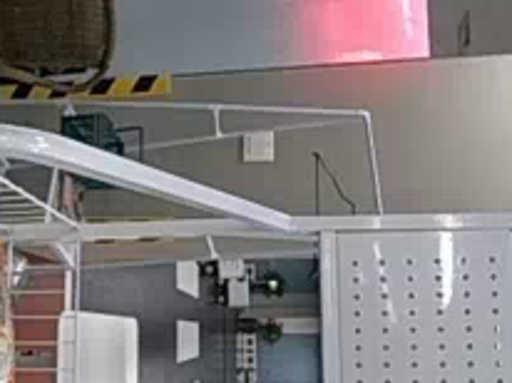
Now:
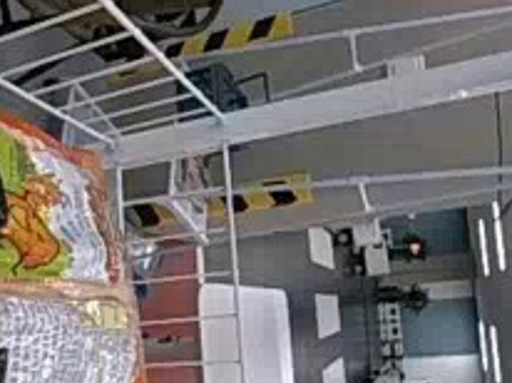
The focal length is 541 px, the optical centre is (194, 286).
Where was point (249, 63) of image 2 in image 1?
[128, 115]
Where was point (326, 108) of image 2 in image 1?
[134, 230]
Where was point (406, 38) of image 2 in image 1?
[262, 117]
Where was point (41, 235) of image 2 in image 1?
out of view
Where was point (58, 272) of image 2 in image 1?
out of view
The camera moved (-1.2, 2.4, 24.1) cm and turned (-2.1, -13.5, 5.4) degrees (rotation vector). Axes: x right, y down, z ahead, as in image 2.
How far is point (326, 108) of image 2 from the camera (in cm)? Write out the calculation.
In image 1: (134, 230)
Lens distortion: small
With the camera's turn undone = (134, 230) rotated by (2.1, 13.5, -5.4) degrees = (256, 210)
Shift in y = 210 - 108 = 102 px
Pixels from centre = 210 - 286 = -76 px
Depth = (focal length * move down - pixels from centre * move ahead) / shift = (541 * 2.4 - (-76) * 24.1) / 102 = (1298.4 - (-1831.6)) / 102 = 3130 / 102 = 30.7 cm
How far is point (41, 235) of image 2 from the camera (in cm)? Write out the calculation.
In image 1: out of view, so can't triangulate
Depth by eye ≈ 22.1 cm
